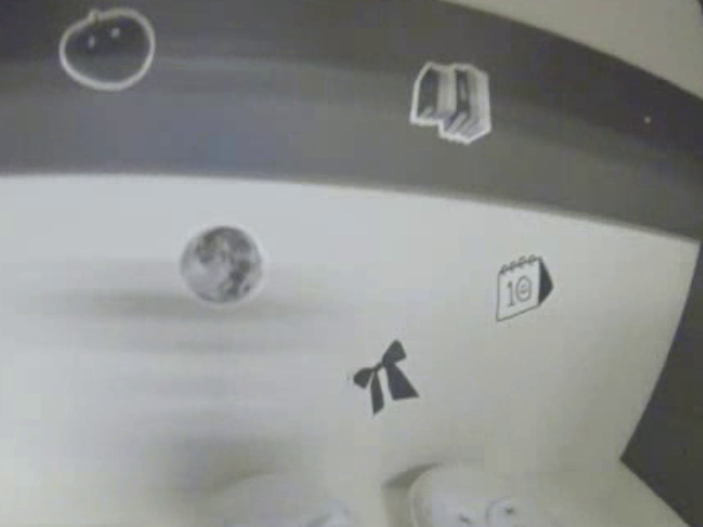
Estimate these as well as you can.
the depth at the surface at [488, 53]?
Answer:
about 19.2 cm
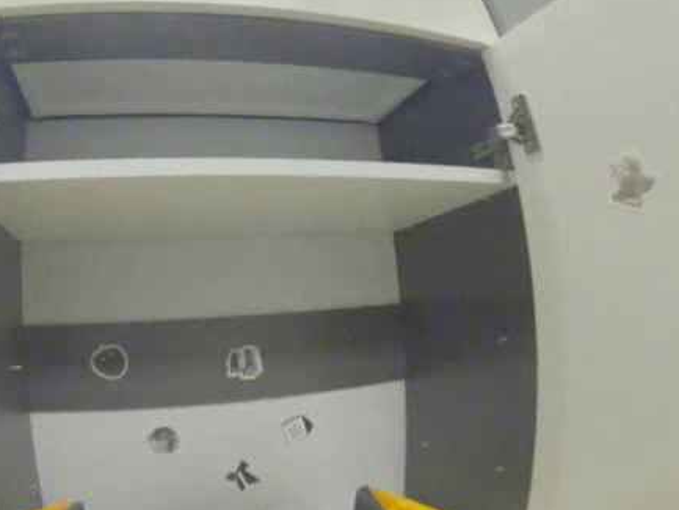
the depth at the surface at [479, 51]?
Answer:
about 46.7 cm
